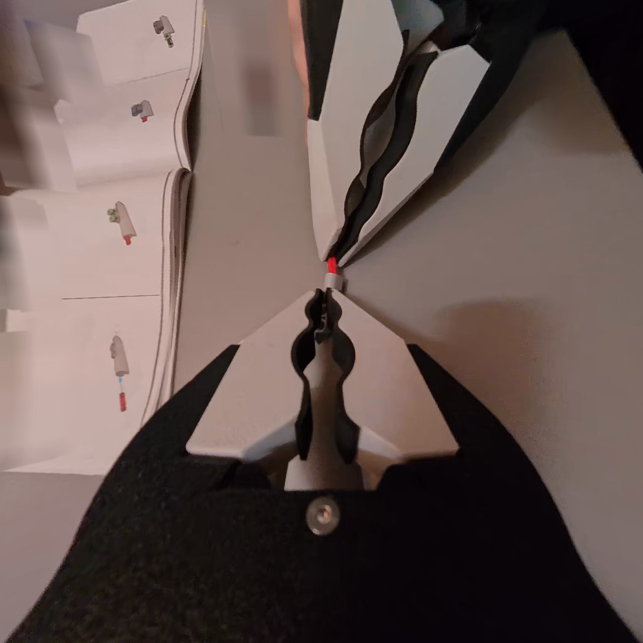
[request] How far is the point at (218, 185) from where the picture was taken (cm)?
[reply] Looking through the camera, the point at (218, 185) is about 19.4 cm away.
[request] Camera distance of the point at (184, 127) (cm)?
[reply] In this image, the depth of the point at (184, 127) is roughly 19.7 cm.
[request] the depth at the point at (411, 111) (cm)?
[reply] The depth of the point at (411, 111) is 11.8 cm.
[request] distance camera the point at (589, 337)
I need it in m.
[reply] Along the camera's viewing axis, the point at (589, 337) is 0.132 m out.
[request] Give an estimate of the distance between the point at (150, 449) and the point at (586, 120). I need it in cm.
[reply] Between the point at (150, 449) and the point at (586, 120), the distance is 24.9 cm.
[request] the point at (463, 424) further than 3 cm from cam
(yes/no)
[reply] Yes
